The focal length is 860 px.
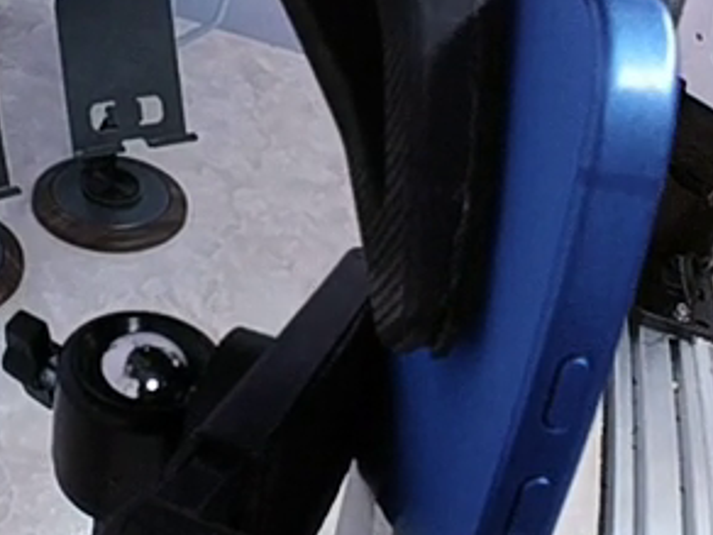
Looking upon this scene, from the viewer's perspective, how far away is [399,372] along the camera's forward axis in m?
0.11

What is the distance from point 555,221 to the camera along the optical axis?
71 mm

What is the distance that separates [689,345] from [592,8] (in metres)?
0.52

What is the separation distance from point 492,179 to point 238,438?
0.04m

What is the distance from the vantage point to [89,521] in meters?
0.34

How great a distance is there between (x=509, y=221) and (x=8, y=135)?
20.49 inches

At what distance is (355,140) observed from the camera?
0.11 metres

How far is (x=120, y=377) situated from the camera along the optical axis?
0.13 m

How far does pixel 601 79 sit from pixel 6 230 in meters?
0.44

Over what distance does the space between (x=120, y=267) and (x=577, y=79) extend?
0.42 m

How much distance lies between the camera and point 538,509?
7.9 cm

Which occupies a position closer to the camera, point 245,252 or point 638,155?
point 638,155

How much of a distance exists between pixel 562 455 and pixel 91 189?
1.496ft

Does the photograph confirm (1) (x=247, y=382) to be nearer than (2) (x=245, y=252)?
Yes

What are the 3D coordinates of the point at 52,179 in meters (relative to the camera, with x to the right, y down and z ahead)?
(-0.183, -0.052, 0.497)

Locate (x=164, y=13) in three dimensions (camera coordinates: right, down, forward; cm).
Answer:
(-10.4, -14.1, 45.6)

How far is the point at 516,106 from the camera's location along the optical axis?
8.0 centimetres

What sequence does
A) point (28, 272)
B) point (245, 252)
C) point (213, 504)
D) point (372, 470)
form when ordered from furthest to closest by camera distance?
point (245, 252) → point (28, 272) → point (372, 470) → point (213, 504)

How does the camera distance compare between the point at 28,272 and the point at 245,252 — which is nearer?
the point at 28,272

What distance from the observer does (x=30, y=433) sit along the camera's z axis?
0.36m

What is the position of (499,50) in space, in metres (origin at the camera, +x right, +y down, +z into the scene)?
(0.015, -0.021, 0.083)

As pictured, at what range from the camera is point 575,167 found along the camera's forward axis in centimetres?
6.8

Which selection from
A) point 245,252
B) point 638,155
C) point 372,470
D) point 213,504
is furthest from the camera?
point 245,252
